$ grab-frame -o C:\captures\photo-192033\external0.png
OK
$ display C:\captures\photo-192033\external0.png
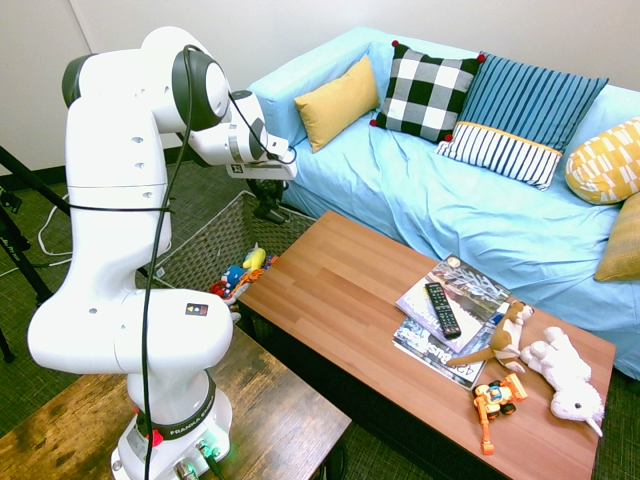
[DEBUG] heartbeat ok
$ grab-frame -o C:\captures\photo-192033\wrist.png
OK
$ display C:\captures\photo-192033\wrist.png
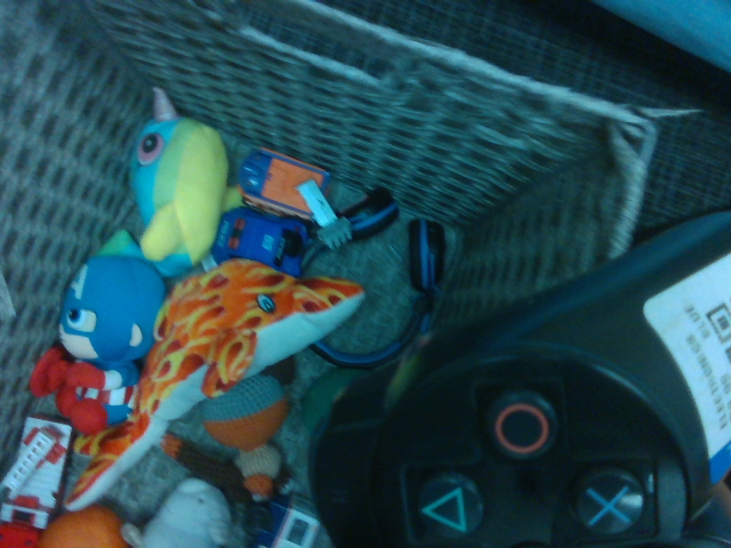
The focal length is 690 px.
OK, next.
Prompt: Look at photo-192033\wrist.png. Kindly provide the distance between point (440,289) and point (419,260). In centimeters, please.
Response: ~3 centimetres

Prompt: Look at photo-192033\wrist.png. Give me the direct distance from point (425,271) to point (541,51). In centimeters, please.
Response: 21 centimetres

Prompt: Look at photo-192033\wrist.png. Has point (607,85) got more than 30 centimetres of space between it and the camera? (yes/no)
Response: yes

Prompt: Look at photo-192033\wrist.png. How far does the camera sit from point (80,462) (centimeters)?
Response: 53 centimetres, roughly.

